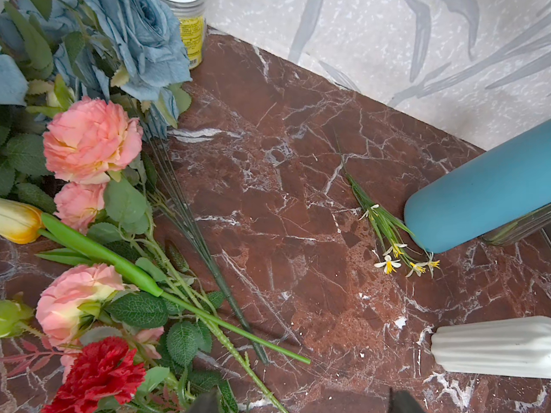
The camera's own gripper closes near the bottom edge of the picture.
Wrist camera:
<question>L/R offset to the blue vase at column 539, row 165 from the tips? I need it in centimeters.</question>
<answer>24.5 right</answer>
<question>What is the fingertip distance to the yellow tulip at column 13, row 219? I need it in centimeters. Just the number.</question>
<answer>30.5</answer>
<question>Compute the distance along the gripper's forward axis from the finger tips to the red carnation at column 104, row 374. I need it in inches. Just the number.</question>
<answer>3.0</answer>
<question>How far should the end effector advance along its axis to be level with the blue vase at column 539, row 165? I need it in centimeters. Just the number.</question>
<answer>23.9</answer>
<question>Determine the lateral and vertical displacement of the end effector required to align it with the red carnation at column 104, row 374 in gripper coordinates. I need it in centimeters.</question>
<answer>13.6 left and 7.5 down</answer>
